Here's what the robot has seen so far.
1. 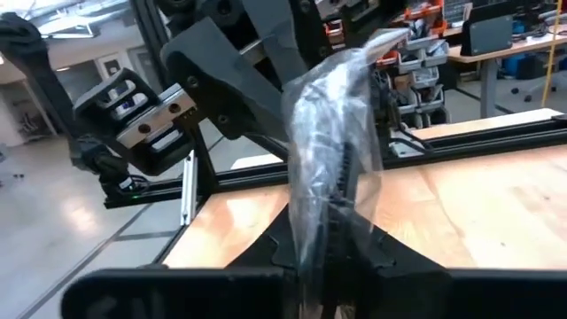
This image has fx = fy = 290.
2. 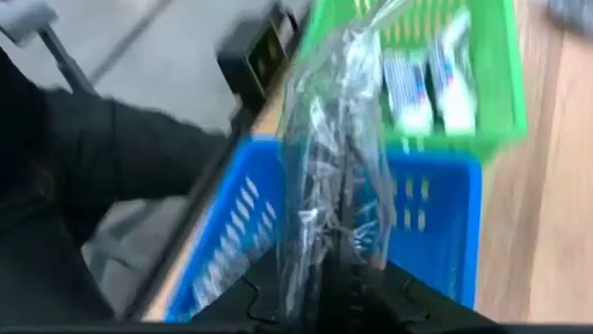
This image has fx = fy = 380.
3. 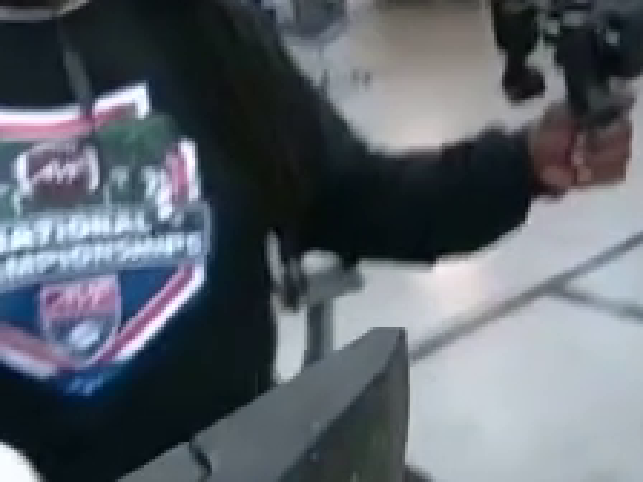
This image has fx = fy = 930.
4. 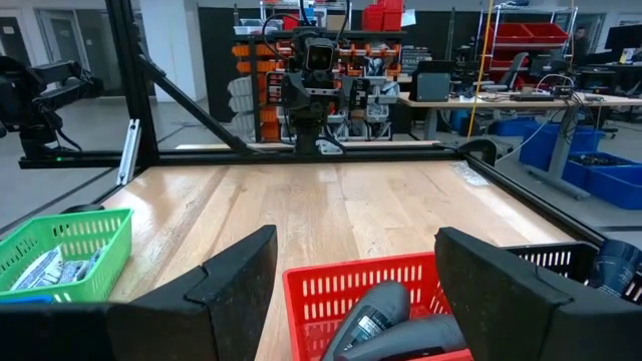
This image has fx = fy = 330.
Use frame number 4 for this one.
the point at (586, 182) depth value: 2598mm
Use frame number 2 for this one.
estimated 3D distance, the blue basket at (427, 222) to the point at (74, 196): 657mm
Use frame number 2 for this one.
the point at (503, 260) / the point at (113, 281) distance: 1150mm
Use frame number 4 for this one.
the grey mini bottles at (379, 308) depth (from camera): 256mm
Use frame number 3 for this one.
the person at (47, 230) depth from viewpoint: 716mm
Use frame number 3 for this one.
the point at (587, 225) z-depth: 3153mm
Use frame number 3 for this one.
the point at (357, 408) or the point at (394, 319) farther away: the point at (394, 319)
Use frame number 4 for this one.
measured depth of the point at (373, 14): 2144mm
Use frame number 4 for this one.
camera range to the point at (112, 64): 4772mm
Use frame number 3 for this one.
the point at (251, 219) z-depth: 801mm
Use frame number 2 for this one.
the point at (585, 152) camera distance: 211mm
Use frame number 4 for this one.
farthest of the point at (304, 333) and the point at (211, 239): the point at (211, 239)
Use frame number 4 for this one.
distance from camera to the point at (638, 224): 2149mm
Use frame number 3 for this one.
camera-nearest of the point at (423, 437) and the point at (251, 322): the point at (251, 322)
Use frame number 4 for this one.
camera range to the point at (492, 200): 552mm
